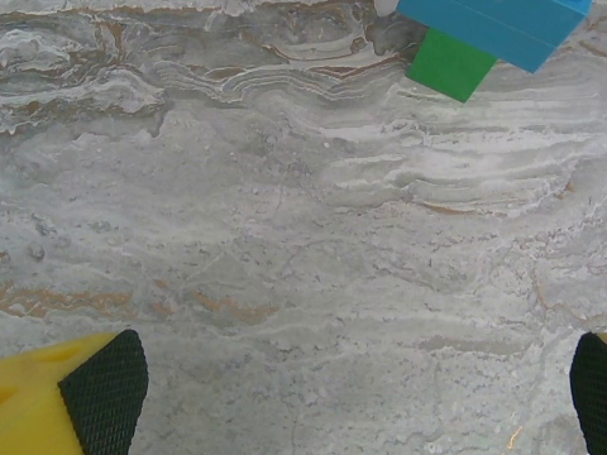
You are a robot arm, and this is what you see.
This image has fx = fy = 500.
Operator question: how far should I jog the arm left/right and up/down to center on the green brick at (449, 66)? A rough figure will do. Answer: 0.04 m to the right, 0.02 m up
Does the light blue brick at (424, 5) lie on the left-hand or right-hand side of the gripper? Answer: Right
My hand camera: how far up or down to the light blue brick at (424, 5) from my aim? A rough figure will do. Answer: 0.05 m up
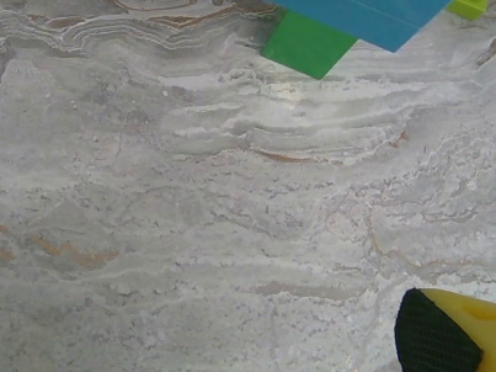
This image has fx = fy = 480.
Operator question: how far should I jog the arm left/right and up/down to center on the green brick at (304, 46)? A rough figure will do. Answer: 0.05 m to the right, 0.01 m up
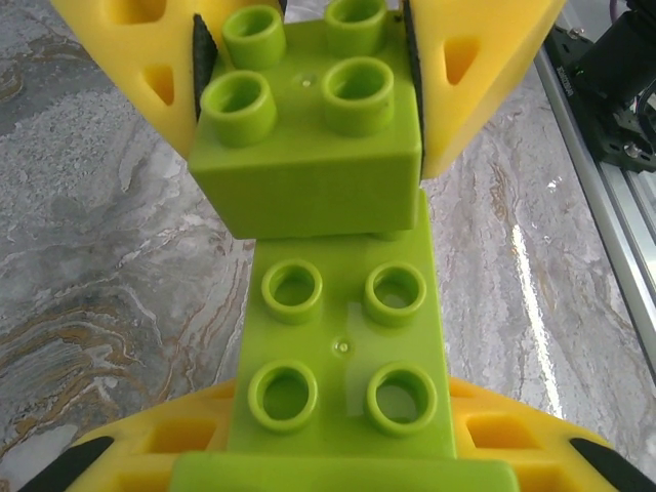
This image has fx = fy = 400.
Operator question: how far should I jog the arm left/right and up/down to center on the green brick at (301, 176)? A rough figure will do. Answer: 0.01 m to the left, 0.06 m up
